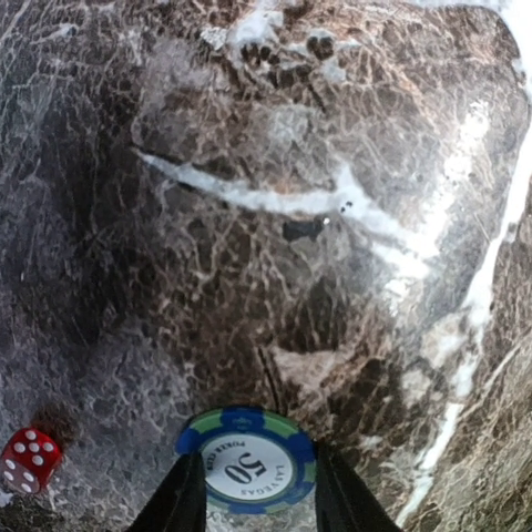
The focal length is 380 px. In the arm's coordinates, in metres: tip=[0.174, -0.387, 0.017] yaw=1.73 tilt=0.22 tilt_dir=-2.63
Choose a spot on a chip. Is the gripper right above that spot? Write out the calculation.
Chip: pixel (257, 454)
Spot straight below the gripper: (261, 469)
Offset right in the picture ≈ -0.001 m
Offset up in the picture ≈ 0.006 m
Picture right, in the arm's axes = (cos(yaw), sin(yaw)) = (cos(1.73), sin(1.73)) = (-0.159, 0.987)
Picture up, in the arm's axes = (-sin(yaw), cos(yaw)) = (-0.987, -0.159)
Move = offset right × picture right + offset up × picture up = -0.001 × (-0.159, 0.987) + 0.006 × (-0.987, -0.159) = (-0.006, -0.002) m
New position = tip + move = (0.174, -0.387) + (-0.006, -0.002) = (0.168, -0.389) m
Length of the move = √((-0.006)² + (-0.002)²) = 0.006 m
Lined up (within 0.02 m)? 0.006 < 0.02, so yes
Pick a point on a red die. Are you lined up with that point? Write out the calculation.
Red die: pixel (31, 457)
Spot straight below the gripper: (261, 469)
Offset right in the picture ≈ -0.068 m
Offset up in the picture ≈ -0.001 m
Picture right, in the arm's axes = (cos(yaw), sin(yaw)) = (cos(1.73), sin(1.73)) = (-0.159, 0.987)
Picture up, in the arm's axes = (-sin(yaw), cos(yaw)) = (-0.987, -0.159)
Move = offset right × picture right + offset up × picture up = -0.068 × (-0.159, 0.987) + (-0.001) × (-0.987, -0.159) = (0.012, -0.067) m
New position = tip + move = (0.174, -0.387) + (0.012, -0.067) = (0.186, -0.454) m
Length of the move = √(0.012² + (-0.067)²) = 0.068 m
Lined up (within 0.02 m)? 0.068 ≥ 0.02, so no
